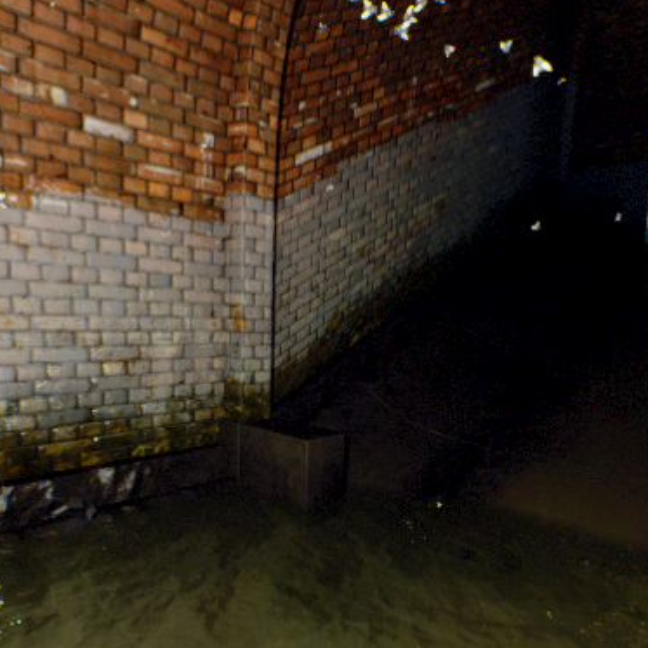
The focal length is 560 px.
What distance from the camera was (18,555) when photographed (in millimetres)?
2869

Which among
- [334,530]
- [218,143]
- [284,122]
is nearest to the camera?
[334,530]

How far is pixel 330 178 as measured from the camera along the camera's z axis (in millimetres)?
4798

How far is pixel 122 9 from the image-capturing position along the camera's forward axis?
3.47 m

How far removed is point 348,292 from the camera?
502 cm

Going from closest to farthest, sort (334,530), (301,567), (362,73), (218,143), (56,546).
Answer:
(56,546) < (301,567) < (334,530) < (218,143) < (362,73)

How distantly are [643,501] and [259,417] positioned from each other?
2.63 m

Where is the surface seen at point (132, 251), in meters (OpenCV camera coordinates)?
(-1.16, -0.42, 3.64)

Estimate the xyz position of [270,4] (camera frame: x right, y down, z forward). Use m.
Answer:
(-0.31, -1.95, 3.85)

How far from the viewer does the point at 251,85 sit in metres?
3.90

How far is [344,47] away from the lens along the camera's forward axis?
4721mm

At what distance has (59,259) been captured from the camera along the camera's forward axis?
11.0 ft

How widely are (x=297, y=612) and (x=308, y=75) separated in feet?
12.3

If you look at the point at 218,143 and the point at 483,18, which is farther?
the point at 483,18

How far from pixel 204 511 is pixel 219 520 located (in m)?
0.12

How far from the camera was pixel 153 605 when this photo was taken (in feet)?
9.06

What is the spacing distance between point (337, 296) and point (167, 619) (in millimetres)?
2972

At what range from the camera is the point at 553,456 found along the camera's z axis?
12.4ft

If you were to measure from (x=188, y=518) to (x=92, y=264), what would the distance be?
165cm

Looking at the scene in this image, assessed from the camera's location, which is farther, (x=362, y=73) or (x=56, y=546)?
(x=362, y=73)

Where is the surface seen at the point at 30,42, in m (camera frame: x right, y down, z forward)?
(-1.47, -1.39, 3.20)

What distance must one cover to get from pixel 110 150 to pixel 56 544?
2.26 m
